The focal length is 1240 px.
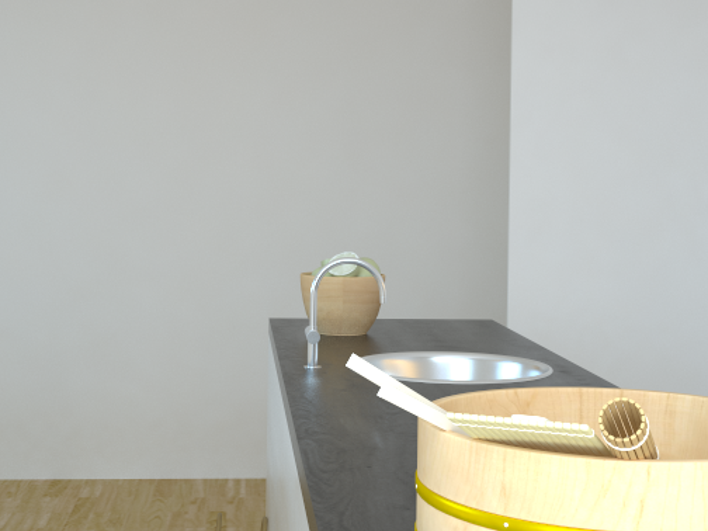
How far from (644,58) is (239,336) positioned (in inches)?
88.0

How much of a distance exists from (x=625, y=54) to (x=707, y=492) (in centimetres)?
343

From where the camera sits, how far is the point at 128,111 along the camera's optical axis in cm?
544

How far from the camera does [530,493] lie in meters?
1.04

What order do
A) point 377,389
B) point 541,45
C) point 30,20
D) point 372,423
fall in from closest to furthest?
point 372,423 → point 377,389 → point 541,45 → point 30,20

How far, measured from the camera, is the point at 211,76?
17.9ft

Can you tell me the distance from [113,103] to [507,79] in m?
1.77

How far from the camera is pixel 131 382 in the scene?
5519mm

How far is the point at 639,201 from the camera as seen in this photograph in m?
4.29

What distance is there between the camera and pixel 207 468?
5.58 metres

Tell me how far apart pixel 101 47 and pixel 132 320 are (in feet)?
3.98

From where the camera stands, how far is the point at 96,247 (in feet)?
17.9

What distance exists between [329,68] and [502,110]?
0.81m

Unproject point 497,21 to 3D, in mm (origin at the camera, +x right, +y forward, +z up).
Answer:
(652, 5565, 1103)

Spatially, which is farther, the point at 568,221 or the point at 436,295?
the point at 436,295

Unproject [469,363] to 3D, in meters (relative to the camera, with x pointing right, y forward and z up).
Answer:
(0.24, 2.64, -0.20)

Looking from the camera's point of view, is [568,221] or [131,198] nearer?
[568,221]

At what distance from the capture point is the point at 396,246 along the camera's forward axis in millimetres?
5590

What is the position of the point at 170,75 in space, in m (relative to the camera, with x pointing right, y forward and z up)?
(-0.81, 5.45, 0.84)

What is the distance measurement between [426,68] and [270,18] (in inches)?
28.8

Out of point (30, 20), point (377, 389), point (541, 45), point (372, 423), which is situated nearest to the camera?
point (372, 423)

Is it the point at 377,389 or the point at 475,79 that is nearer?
the point at 377,389

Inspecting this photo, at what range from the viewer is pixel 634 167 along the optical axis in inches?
168
